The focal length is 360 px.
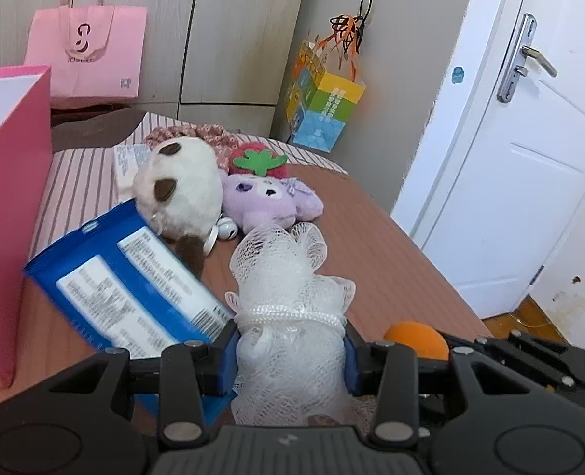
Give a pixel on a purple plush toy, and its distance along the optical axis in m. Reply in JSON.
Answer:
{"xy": [267, 198], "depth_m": 0.287}

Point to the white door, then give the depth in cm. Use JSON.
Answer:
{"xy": [537, 140], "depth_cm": 77.7}

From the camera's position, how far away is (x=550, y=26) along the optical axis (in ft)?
1.847

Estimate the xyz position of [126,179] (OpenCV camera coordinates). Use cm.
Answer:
(-14.9, -5.3, 29.8)

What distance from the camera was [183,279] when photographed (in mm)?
196

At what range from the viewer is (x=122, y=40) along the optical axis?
72.1 centimetres

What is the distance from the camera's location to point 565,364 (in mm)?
149

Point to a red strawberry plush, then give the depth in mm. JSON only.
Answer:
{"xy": [260, 163], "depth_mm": 358}

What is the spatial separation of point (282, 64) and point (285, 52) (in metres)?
0.046

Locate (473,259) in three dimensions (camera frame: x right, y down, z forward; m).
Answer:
(0.553, 0.064, 1.004)

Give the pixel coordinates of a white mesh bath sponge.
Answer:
(286, 302)

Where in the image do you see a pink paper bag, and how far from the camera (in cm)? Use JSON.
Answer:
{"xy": [89, 55], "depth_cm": 69.4}

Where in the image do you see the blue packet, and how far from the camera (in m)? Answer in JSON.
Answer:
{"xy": [127, 283], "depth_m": 0.178}

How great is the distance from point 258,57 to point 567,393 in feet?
3.798

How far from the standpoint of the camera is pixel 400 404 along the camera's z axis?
0.069 meters

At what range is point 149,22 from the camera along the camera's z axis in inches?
32.07

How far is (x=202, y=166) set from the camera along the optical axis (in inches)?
10.27

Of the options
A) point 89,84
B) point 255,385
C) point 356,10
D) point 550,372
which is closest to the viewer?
point 255,385

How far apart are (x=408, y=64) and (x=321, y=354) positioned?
71.7 cm

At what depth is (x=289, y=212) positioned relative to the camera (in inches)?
11.63

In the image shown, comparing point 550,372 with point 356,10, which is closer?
point 550,372

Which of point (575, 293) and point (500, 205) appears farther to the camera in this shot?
point (575, 293)

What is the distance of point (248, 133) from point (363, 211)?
0.910 metres
